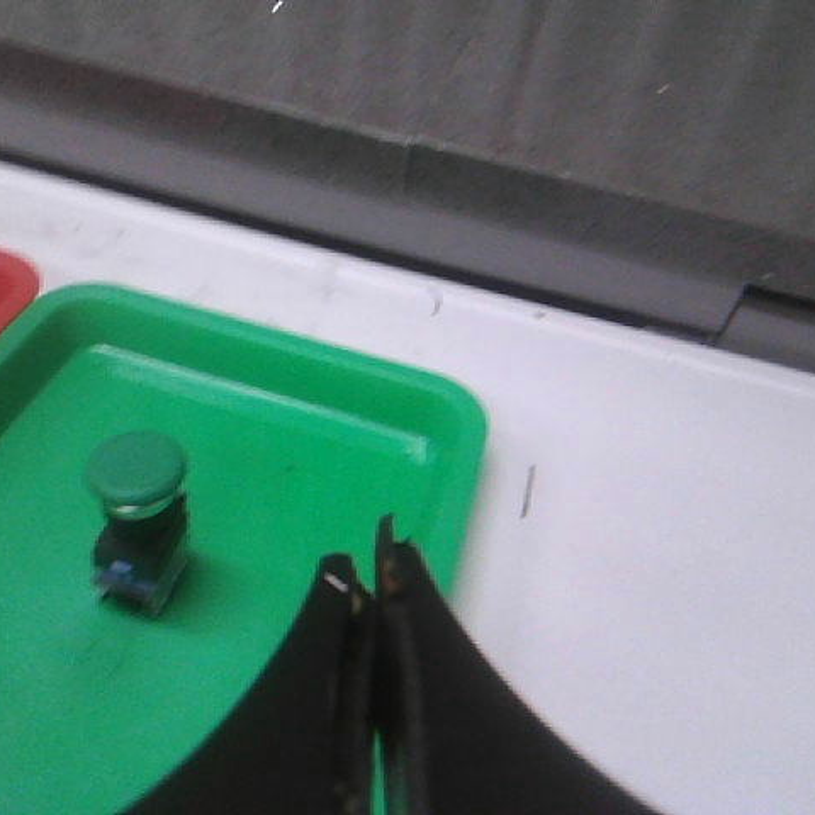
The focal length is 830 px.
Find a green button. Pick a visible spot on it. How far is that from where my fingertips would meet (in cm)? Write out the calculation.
Where the fingertips would meet: pixel (377, 617), depth ≈ 11.7 cm
Green button: pixel (136, 471), depth ≈ 32.0 cm
Forward = object depth - fingertip depth = 32.0 - 11.7 = 20.3 cm
Right of the fingertips ≈ -8.7 cm
Down from the fingertips ≈ 0.0 cm
Straight-line distance = √(forward² + right² + down²) = √(20.3² + (-8.7)² + 0.0²) = 22.1 cm
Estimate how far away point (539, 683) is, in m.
0.36
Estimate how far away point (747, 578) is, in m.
0.41
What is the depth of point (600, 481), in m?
0.45
